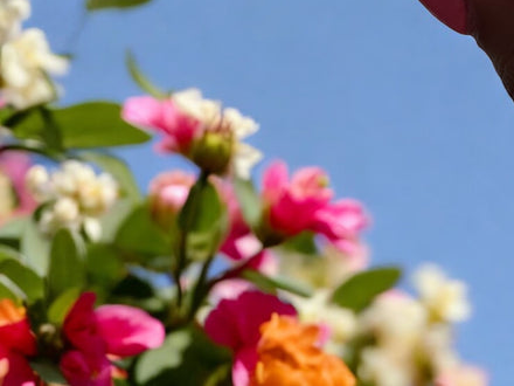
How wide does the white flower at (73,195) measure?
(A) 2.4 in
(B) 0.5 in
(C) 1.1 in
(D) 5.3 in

C

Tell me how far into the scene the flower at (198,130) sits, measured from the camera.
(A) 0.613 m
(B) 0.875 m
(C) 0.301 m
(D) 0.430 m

D

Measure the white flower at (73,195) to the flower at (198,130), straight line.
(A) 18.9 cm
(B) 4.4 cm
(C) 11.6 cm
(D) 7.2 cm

B

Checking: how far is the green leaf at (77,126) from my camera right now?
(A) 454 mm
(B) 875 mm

A

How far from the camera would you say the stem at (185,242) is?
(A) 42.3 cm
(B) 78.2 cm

A

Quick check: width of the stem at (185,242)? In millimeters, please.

3 mm.

